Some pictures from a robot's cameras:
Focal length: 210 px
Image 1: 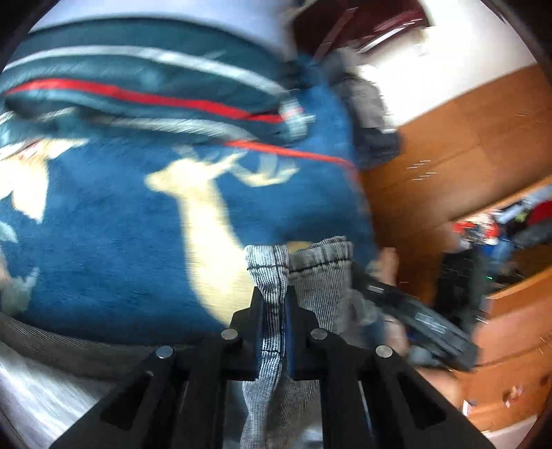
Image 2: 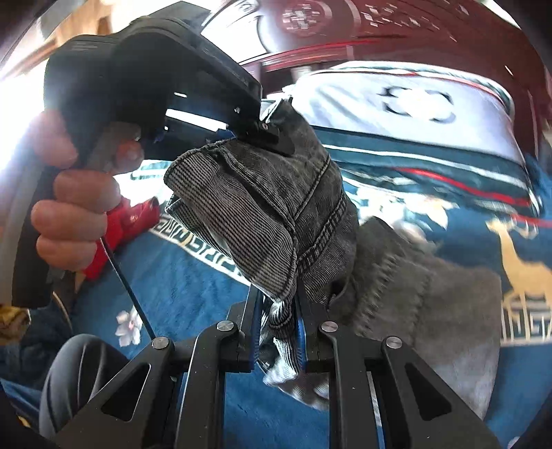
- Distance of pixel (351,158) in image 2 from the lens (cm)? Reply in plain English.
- From the lens, pixel (351,158) in image 2 is about 40.7 centimetres away.
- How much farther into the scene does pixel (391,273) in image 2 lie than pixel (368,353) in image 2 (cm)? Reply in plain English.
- Compared with pixel (368,353) in image 2, pixel (391,273) in image 2 is farther from the lens by 15.1 centimetres.
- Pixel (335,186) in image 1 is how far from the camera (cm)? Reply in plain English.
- From the lens, pixel (335,186) in image 1 is about 26.6 centimetres away.
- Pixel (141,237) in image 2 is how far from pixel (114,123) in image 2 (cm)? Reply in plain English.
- Straight-line distance, pixel (114,123) in image 2 to pixel (141,237) in image 2: 44.5 centimetres.
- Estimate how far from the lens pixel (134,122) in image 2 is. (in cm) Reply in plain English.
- The camera's distance to pixel (134,122) in image 2 comes out to 7.6 centimetres.
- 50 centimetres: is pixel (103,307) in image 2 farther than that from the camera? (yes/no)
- No
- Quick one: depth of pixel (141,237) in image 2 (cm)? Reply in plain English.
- Pixel (141,237) in image 2 sits 43.6 centimetres from the camera.
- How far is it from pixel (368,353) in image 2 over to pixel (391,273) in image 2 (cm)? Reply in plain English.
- The distance separating pixel (368,353) in image 2 and pixel (391,273) in image 2 is roughly 18.1 centimetres.
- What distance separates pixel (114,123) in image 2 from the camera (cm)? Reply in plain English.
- The photo places pixel (114,123) in image 2 at a depth of 6.7 centimetres.
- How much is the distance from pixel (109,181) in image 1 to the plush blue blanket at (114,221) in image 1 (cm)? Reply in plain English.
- Measured point to point, pixel (109,181) in image 1 and the plush blue blanket at (114,221) in image 1 are 3.0 centimetres apart.
